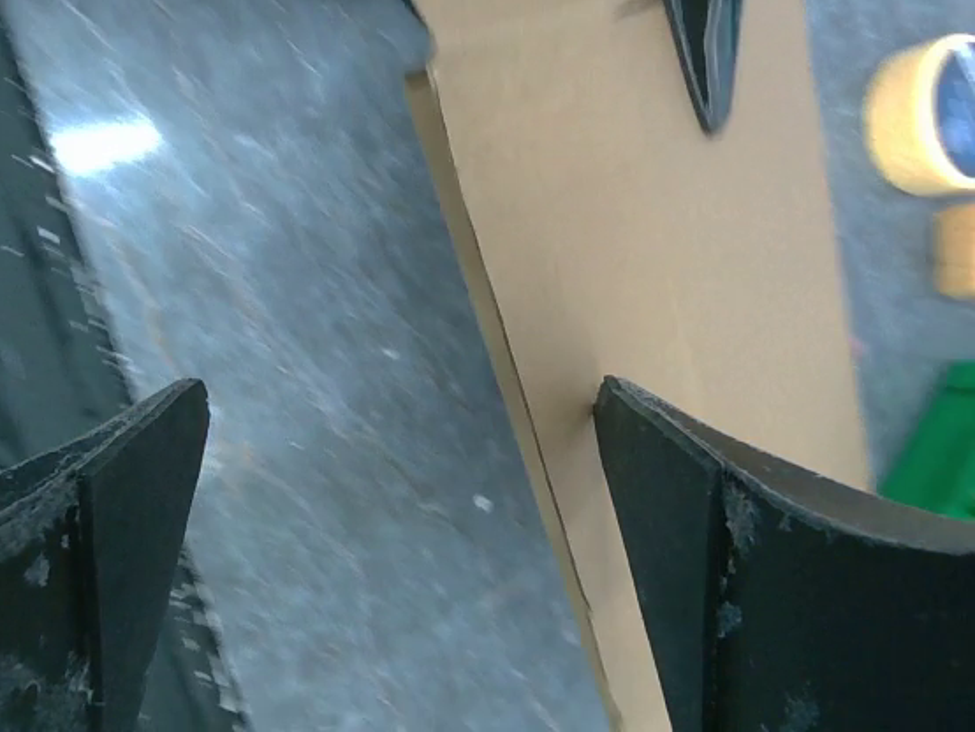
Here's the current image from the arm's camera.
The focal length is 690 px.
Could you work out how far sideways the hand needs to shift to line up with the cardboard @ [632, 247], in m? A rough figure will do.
0.06 meters right
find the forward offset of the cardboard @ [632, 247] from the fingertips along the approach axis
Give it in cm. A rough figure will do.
about 3 centimeters
